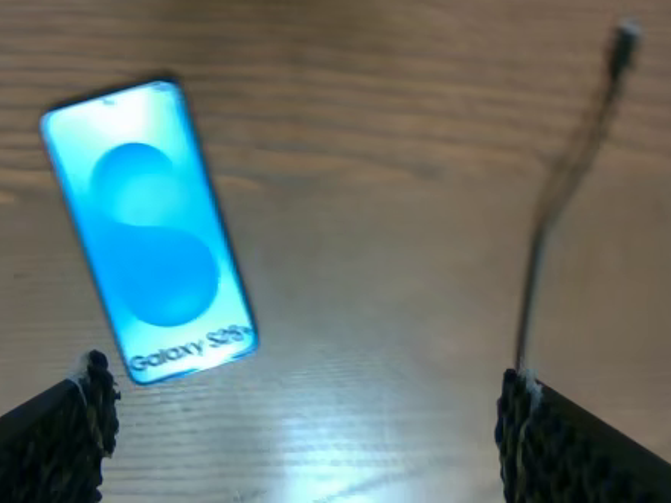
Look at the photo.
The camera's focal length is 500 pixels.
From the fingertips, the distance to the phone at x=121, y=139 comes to 8.2 inches.
